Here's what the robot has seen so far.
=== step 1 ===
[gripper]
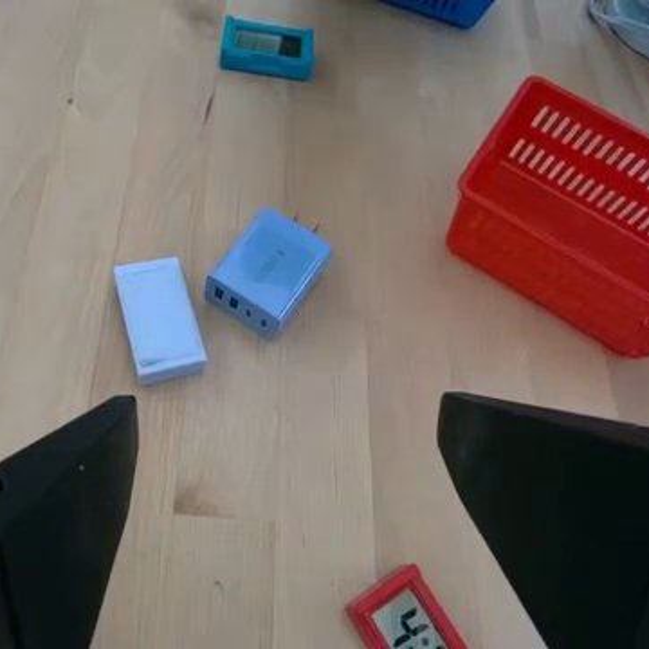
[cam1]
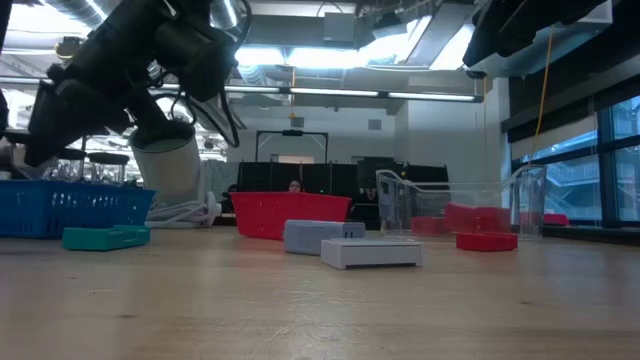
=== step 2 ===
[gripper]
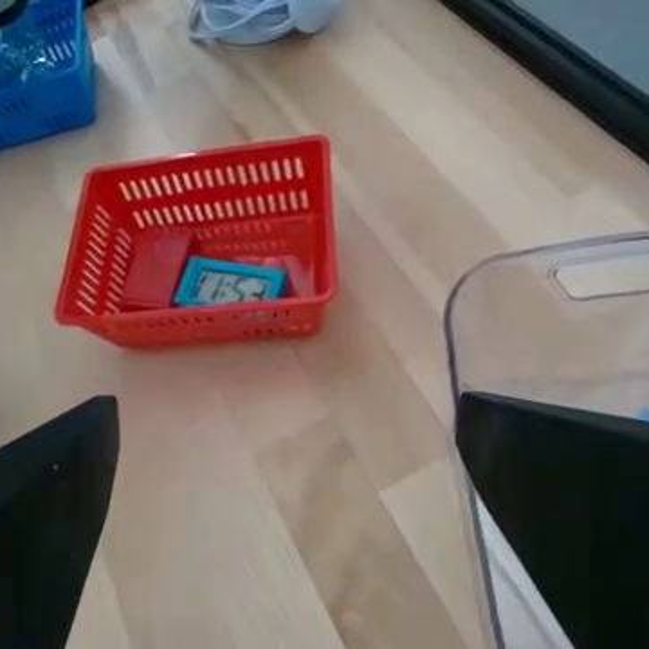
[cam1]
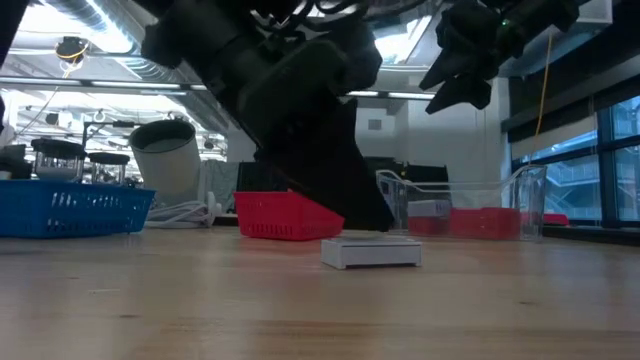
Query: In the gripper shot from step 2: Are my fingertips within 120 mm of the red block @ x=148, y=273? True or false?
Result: false
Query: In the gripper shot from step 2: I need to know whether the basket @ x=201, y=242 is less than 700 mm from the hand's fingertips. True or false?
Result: true
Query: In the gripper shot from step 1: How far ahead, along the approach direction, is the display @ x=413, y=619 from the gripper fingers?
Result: roughly 95 mm
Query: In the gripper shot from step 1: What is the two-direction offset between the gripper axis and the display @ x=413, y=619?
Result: 64 mm right, 154 mm down
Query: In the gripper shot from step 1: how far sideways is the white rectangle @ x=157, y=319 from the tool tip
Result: 53 mm left
